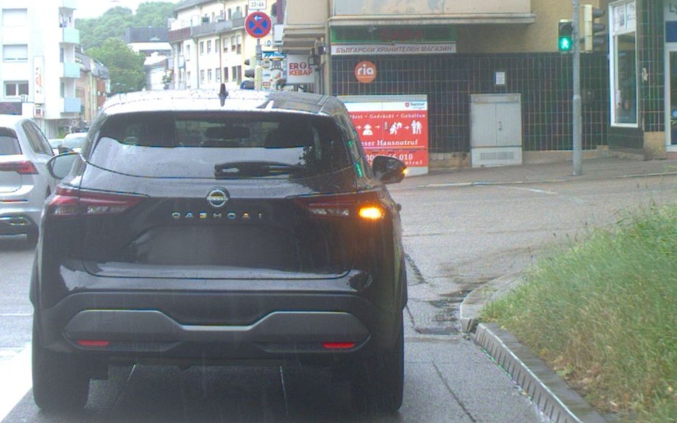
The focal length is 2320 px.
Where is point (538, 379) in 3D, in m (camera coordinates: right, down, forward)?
(1.09, 0.92, 12.79)

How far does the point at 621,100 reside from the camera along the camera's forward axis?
172 feet

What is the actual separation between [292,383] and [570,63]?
4235 cm

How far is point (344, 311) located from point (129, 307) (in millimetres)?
974

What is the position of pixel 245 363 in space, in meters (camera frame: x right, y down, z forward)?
(-0.42, 0.68, 10.52)

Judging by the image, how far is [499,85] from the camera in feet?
172

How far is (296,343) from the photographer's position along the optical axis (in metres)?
10.5

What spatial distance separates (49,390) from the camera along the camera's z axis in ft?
34.5

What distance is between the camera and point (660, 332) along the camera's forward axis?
11.4 m

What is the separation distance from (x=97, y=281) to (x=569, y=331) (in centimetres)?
333

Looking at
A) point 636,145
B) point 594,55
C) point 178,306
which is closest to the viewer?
point 178,306

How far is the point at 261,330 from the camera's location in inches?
414

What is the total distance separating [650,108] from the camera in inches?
2066

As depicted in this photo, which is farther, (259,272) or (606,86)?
(606,86)

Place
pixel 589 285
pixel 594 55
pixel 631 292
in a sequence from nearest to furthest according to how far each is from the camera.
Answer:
pixel 631 292 < pixel 589 285 < pixel 594 55

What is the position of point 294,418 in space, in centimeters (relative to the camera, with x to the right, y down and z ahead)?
(-20, 93, 1056)

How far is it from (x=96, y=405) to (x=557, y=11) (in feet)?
138

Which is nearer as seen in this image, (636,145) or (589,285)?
(589,285)

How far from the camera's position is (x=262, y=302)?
34.6 feet

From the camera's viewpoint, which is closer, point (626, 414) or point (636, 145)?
point (626, 414)

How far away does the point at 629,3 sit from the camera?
50.6m

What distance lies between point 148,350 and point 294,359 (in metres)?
0.67

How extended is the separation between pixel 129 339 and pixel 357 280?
41.9 inches
